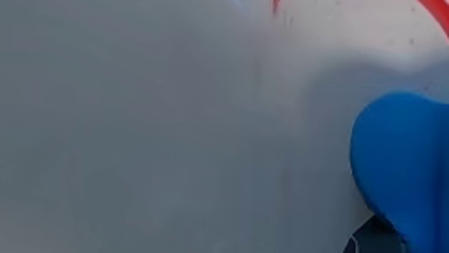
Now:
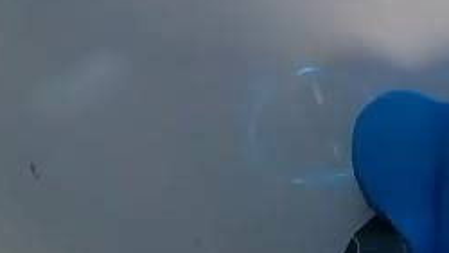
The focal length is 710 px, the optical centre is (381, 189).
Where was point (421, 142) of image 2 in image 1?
moved
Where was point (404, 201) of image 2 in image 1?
moved
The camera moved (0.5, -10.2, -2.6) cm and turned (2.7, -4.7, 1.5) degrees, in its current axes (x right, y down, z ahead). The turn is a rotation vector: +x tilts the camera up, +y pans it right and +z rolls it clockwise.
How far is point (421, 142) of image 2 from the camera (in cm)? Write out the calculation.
Match in image 1: it moved, so can't triangulate
Estimated depth ≈ 11.0 cm
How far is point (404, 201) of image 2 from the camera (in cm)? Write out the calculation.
Match in image 1: it moved, so can't triangulate
Estimated depth ≈ 10.8 cm
